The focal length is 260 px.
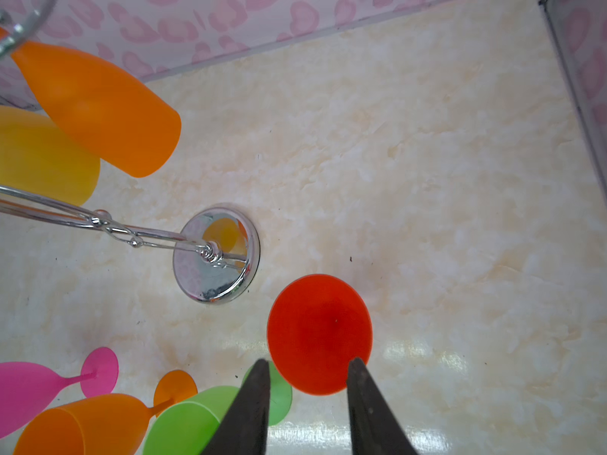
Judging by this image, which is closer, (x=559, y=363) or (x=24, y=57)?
(x=24, y=57)

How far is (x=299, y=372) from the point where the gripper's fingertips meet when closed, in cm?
11.4

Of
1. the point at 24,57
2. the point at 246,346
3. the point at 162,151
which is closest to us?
the point at 24,57

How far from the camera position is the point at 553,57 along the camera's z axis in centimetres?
36.9

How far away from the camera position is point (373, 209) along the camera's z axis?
37.8 centimetres

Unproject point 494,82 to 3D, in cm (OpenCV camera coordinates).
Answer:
(28.7, -20.4, 38.1)

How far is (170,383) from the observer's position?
15.17 inches

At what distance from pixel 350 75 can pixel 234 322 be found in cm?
43.0

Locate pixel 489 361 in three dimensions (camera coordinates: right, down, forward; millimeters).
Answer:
(223, 151, 301)

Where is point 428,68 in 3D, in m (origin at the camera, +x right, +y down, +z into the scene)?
(0.204, -0.242, 0.412)

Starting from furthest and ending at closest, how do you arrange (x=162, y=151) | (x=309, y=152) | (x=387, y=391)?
(x=309, y=152) → (x=387, y=391) → (x=162, y=151)

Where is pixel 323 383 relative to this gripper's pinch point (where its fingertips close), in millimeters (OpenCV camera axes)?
(15, 57, 94)

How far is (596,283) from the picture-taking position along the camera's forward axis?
0.969ft

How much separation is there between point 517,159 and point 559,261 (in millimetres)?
133

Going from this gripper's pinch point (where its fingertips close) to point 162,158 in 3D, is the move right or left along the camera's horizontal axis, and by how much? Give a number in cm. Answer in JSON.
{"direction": "left", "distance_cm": 14.8}

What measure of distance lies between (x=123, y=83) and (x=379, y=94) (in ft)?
1.168

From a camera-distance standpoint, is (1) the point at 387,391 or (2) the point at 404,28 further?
(2) the point at 404,28

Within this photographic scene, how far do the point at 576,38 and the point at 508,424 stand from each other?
0.547 meters

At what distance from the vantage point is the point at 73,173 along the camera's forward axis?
0.262 meters

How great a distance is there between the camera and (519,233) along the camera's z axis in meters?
0.326

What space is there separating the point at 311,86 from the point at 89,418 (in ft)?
1.666

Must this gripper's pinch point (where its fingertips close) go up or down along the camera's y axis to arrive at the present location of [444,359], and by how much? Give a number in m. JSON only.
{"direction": "down", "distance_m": 0.102}

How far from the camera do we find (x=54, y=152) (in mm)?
244

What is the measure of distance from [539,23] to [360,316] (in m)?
0.514

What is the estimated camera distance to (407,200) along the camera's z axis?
0.369 metres

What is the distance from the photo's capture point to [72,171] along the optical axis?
260 millimetres

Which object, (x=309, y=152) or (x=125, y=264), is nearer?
(x=309, y=152)
